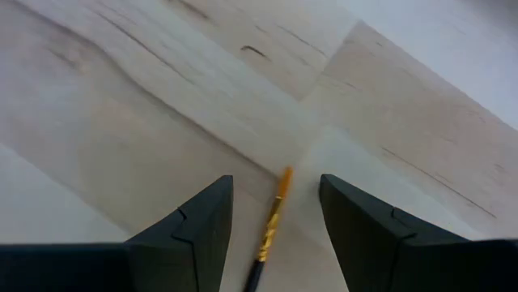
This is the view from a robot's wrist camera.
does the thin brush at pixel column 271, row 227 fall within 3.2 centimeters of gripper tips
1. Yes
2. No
1
